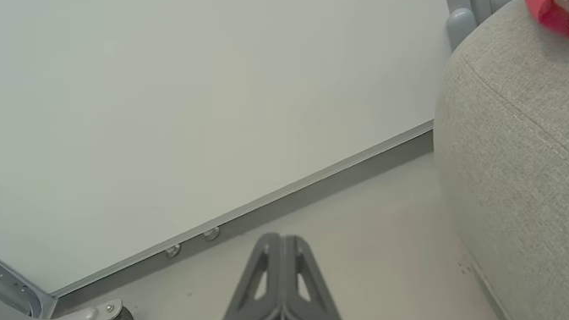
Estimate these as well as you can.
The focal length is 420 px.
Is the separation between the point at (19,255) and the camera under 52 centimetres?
No.
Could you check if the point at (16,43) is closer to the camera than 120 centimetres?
Yes.
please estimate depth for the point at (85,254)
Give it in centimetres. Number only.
85.8
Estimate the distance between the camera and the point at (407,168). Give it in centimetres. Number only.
82.2
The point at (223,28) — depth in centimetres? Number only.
65.4
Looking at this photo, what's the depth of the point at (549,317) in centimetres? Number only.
26.4
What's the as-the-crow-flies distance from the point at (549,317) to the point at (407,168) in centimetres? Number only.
56.7
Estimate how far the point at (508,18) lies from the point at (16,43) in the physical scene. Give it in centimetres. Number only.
64.2
